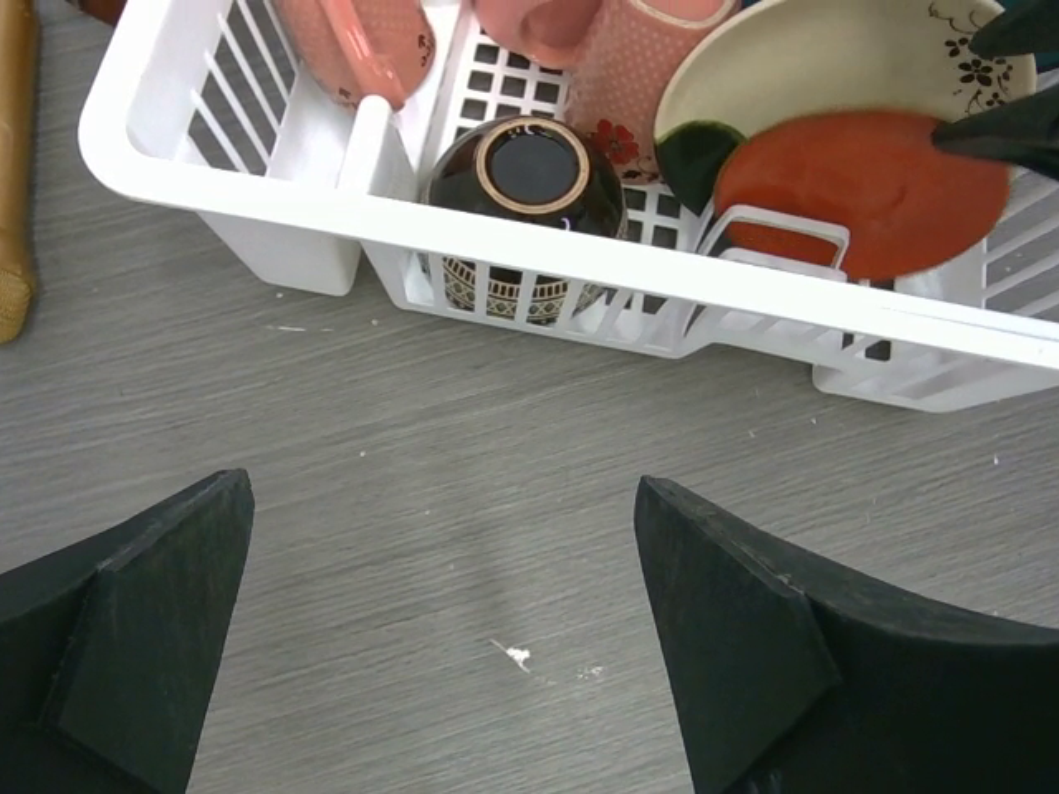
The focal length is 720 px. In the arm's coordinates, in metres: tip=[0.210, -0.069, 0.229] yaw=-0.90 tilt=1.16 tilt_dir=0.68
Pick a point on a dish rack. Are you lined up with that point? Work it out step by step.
Dish rack: pixel (217, 136)
Where the gripper would land if lowered vertically: (452, 562)
Gap right in the picture: about -0.103 m
Gap up in the picture: about 0.179 m
Picture right, in the arm's axes = (cos(yaw), sin(yaw)) = (cos(-0.90), sin(-0.90)) = (0.622, -0.783)
Picture up, in the arm's axes = (-sin(yaw), cos(yaw)) = (0.783, 0.622)
Move = gap right * picture right + gap up * picture up = -0.103 * (0.622, -0.783) + 0.179 * (0.783, 0.622) = (0.076, 0.192) m
Target = tip + move = (0.210, -0.069) + (0.076, 0.192) = (0.286, 0.123) m
Length of the move = sqrt(0.076^2 + 0.192^2) = 0.206 m
Lined up (within 0.02 m)? 0.206 >= 0.02, so no
